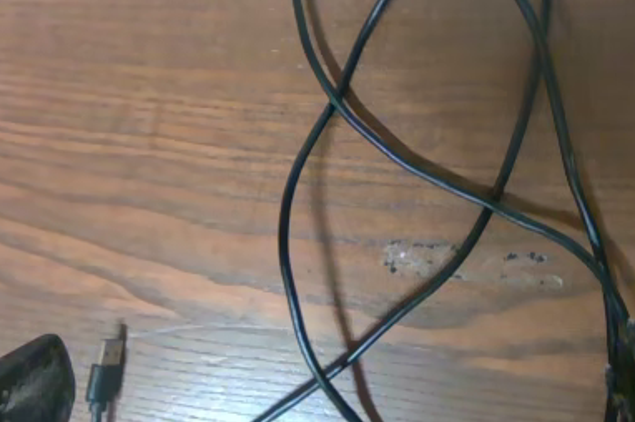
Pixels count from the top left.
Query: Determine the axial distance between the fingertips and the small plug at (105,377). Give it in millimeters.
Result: Approx. 134 mm.
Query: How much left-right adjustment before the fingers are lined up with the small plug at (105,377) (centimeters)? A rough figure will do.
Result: Left: 11 cm.
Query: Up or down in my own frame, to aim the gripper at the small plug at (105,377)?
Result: Down.
